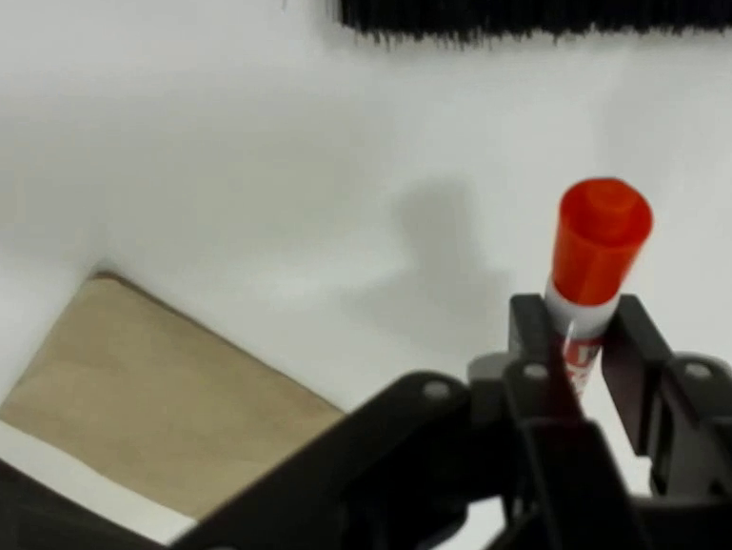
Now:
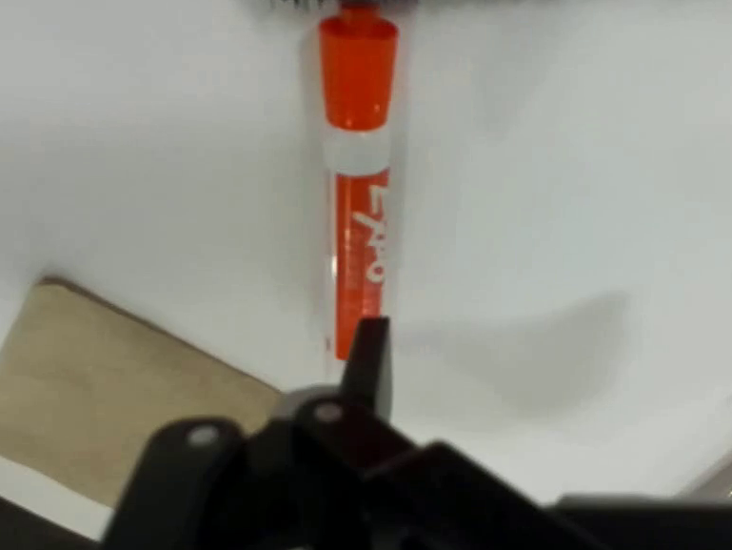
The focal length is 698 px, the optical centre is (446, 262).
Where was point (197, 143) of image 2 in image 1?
[260, 157]
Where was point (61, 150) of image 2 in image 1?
[129, 155]
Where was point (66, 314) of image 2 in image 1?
[114, 306]
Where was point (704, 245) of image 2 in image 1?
[727, 279]
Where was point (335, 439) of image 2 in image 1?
on the gripper
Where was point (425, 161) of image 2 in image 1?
[474, 187]
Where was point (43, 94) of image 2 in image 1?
[118, 103]
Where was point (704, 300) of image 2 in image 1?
[722, 330]
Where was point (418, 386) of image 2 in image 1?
hidden
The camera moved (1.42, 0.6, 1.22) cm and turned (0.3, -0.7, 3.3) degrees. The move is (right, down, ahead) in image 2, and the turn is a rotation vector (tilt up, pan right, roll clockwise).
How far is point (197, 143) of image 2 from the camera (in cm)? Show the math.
Match in image 1: (260, 157)
Lens distortion: small
Without the rotation = (260, 157) rotated by (-0.3, 0.7, -3.3) degrees = (264, 172)
Shift in x = 264 − 197 = 67 px
Pixels from centre = 264 − 446 = -182 px
Depth = (focal length × move right − pixels from centre × move ahead) ÷ shift = (698 × 1.42 − (-182) × 1.22) ÷ 67 = (991.16 − (-222.04)) ÷ 67 = 1213.2 ÷ 67 = 18.1 cm
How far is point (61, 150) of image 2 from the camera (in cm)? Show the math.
Match in image 1: (129, 155)
Lens distortion: small
Without the rotation = (129, 155) rotated by (-0.3, 0.7, -3.3) degrees = (134, 177)
Shift in x = 134 − 61 = 73 px
Pixels from centre = 134 − 446 = -312 px
Depth = (focal length × move right − pixels from centre × move ahead) ÷ shift = (698 × 1.42 − (-312) × 1.22) ÷ 73 = (991.16 − (-380.64)) ÷ 73 = 1371.8 ÷ 73 = 18.8 cm
